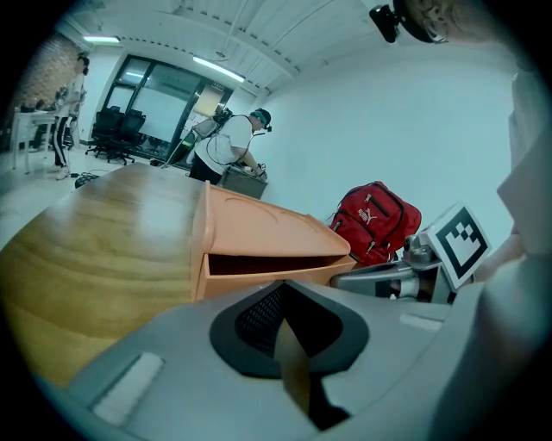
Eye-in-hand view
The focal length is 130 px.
straight-line distance the surface at [366, 287] to the surface at [332, 153]: 39.7in
the surface at [225, 162] vs the surface at [332, 153] depth delta: 9.5in
estimated depth of the surface at [234, 144]: 41.2in
dist the surface at [225, 162] to the surface at [234, 144]: 7.5in
the surface at [171, 132] depth (from camera): 91.5in
depth margin the surface at [205, 154] over the surface at [371, 239]: 25.2in
